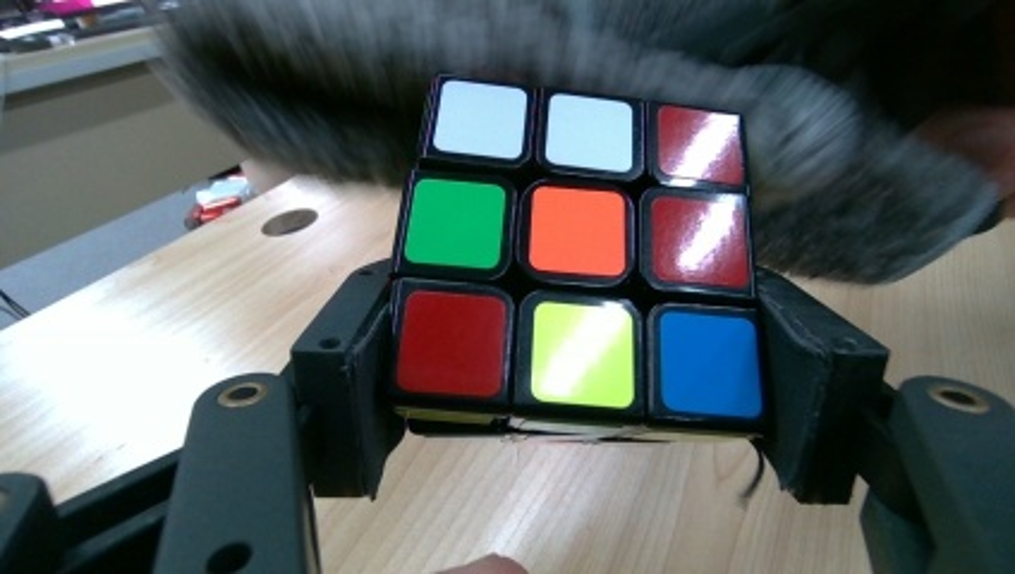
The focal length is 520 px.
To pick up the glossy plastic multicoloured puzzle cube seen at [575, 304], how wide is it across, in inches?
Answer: 2.5 inches.
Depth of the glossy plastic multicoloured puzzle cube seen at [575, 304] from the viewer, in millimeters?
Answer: 89 millimeters.
